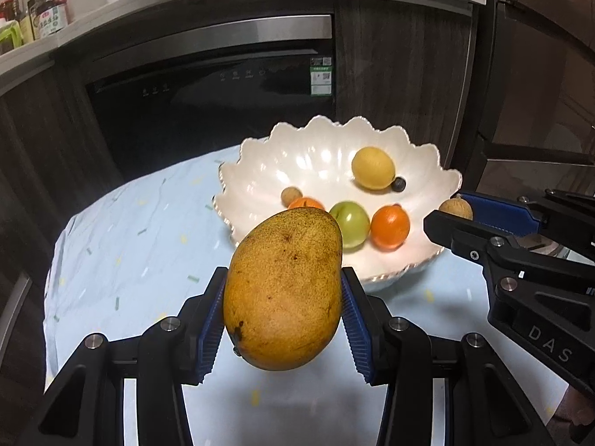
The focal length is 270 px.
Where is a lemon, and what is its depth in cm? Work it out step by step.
Location: (373, 168)
Opposite edges: (354, 156), (392, 181)
Size in pixels = √((392 - 354)² + (181 - 156)²) = 45 px
Real size ≈ 5.8 cm
Distance from the camera = focal length · real size / size in pixels = 270 · 5.8 / 45 = 34.8 cm
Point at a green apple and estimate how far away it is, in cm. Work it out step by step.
Location: (351, 217)
Opposite edges: (343, 201), (361, 244)
Size in pixels = √((361 - 343)² + (244 - 201)²) = 47 px
Real size ≈ 4.7 cm
Distance from the camera = focal length · real size / size in pixels = 270 · 4.7 / 47 = 27.0 cm
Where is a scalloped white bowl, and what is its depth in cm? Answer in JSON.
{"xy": [310, 158], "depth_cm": 38.8}
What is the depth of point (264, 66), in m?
0.491
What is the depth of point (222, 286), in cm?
10.2
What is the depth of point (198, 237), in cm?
32.4
